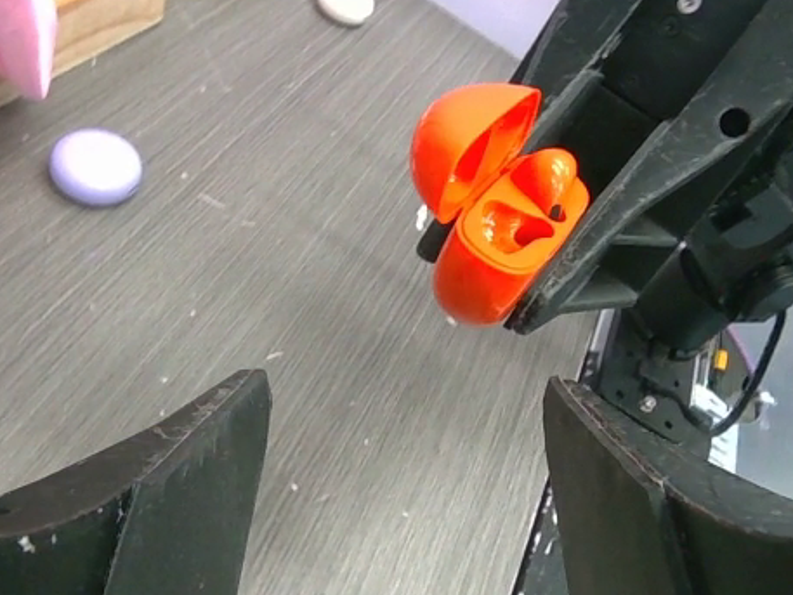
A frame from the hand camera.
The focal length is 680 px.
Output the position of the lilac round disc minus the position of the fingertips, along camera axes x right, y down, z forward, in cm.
-17.6, -9.8, 22.9
